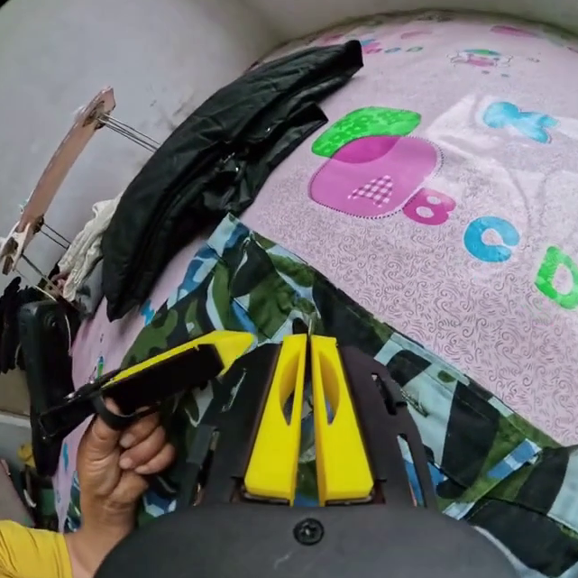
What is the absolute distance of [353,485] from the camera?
0.05 m

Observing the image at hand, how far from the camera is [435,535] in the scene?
0.099 ft

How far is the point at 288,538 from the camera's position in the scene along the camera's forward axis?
0.03m

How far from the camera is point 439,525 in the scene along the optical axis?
1.26 inches

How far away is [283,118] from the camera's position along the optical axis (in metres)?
0.41

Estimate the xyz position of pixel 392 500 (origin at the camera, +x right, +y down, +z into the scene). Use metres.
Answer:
(0.026, 0.051, 0.044)

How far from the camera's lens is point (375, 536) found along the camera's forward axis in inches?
1.29

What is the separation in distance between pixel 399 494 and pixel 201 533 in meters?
0.05

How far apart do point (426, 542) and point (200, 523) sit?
0.05m

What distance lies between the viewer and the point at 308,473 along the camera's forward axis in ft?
0.50

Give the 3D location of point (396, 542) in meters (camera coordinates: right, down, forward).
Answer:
(0.022, 0.050, 0.031)

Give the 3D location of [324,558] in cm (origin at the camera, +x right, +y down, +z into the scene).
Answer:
(0.6, 5.1, 3.0)

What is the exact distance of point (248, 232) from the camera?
1.037 ft

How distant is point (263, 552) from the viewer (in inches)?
1.24
